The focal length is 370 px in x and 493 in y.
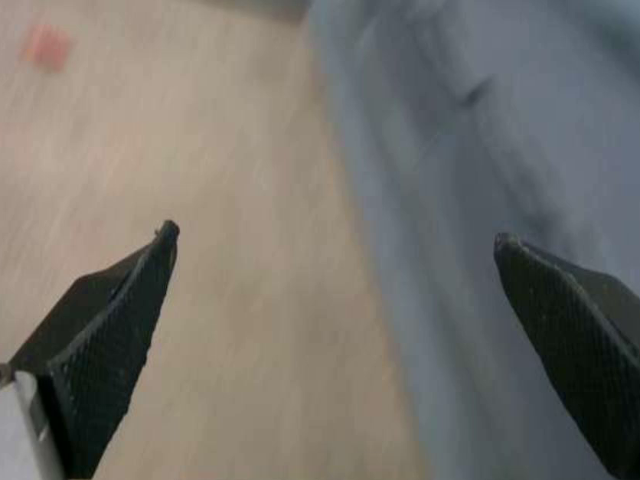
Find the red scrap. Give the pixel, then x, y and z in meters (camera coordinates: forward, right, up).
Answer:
[47, 47], at (0.550, -0.411, 0.217)

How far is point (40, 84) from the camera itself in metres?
0.516

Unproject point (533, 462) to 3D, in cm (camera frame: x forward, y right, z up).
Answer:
(29.8, 17.0, -13.3)

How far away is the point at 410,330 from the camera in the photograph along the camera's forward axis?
0.486 m

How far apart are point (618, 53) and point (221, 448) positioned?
0.482m

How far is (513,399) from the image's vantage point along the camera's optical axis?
0.321 metres

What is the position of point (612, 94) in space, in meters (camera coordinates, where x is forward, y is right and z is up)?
(0.315, 0.240, 0.090)

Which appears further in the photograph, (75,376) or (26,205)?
(26,205)

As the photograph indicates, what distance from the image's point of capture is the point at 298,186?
57.3cm

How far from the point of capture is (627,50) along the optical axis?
37.4cm

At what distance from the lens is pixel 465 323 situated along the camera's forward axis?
392mm

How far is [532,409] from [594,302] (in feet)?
0.836

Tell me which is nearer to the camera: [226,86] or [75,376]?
[75,376]

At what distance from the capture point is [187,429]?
14.71 inches

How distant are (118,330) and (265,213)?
0.448 metres

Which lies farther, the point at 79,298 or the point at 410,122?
the point at 410,122

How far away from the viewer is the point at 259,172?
564mm
